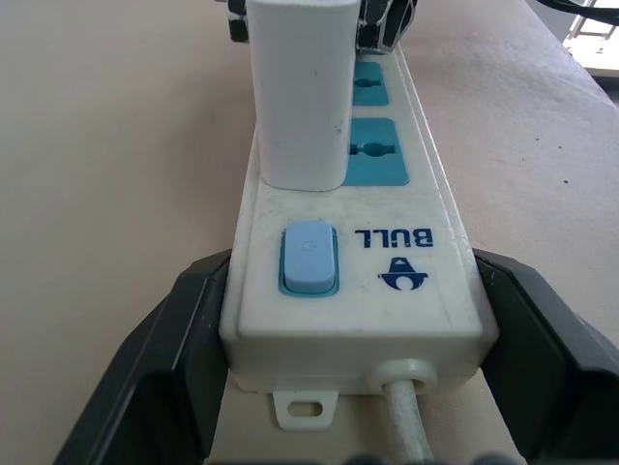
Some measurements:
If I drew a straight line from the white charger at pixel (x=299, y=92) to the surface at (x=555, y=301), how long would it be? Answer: Somewhere around 0.067 metres.
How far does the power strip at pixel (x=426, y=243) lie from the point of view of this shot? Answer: Approximately 0.091 metres.
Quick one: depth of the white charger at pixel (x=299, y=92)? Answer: Close to 0.085 metres.
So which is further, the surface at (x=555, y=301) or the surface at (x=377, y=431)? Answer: The surface at (x=377, y=431) is further.
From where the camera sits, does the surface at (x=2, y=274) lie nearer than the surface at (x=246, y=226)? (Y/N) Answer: N
